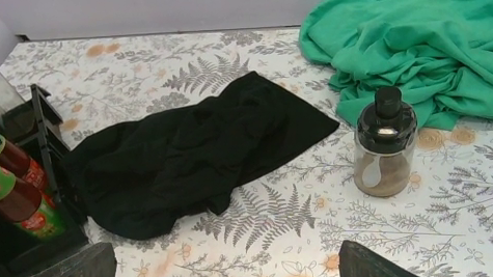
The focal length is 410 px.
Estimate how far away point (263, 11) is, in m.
0.733
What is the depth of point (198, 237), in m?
0.524
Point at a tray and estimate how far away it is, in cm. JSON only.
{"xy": [54, 144], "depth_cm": 61.0}
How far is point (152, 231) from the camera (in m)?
0.529
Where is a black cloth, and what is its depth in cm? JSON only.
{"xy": [199, 154], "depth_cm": 51.2}
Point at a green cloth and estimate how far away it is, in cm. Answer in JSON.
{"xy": [437, 39], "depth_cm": 49.2}
